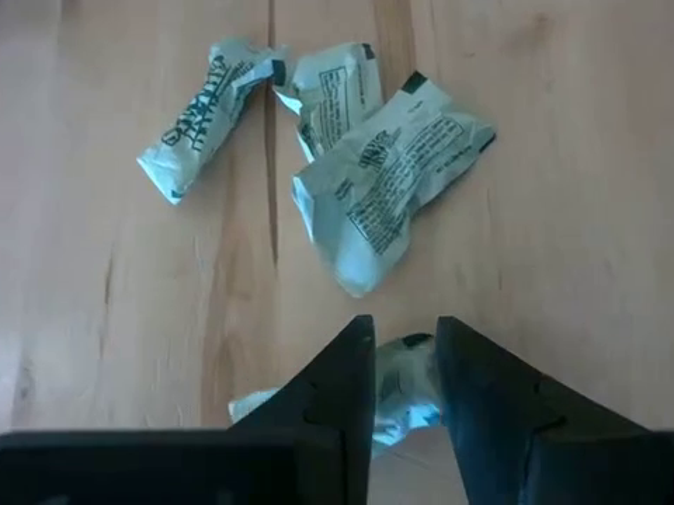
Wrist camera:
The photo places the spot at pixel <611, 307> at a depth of 10.0 cm.
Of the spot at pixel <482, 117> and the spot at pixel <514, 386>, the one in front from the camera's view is the spot at pixel <514, 386>.
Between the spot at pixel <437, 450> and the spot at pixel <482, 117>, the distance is 8.5 cm.
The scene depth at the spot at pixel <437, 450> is 10.4 cm.
